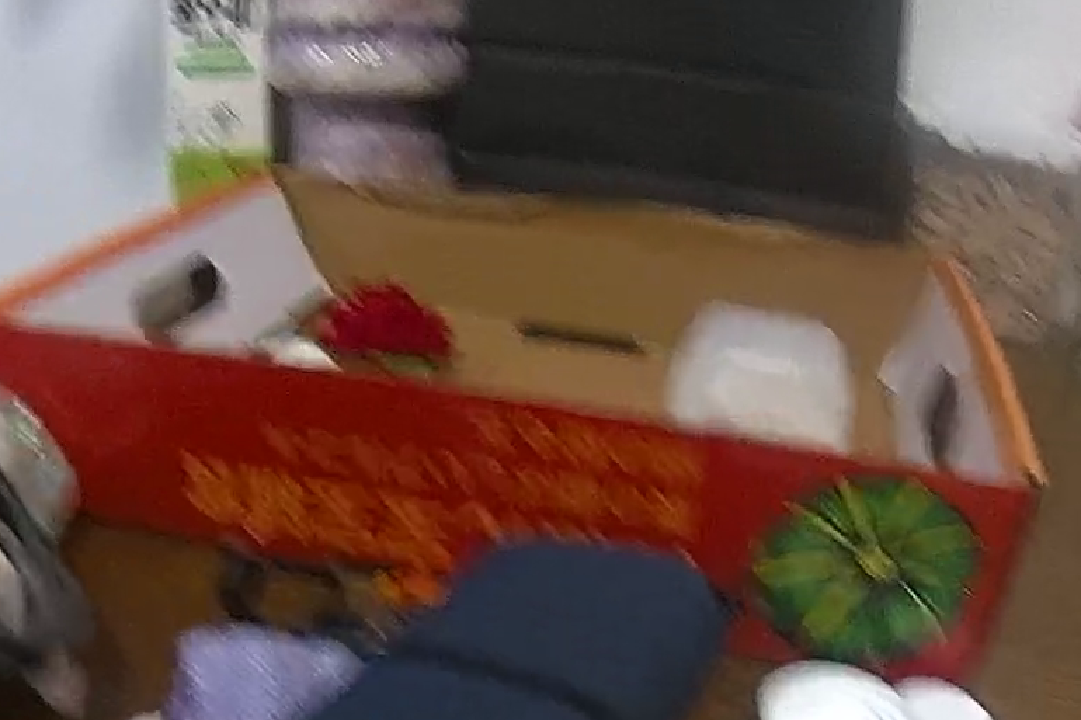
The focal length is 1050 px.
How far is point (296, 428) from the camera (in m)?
0.30
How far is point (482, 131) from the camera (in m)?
0.60
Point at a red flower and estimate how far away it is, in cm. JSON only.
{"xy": [369, 324], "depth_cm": 44.0}
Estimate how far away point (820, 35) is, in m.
0.51
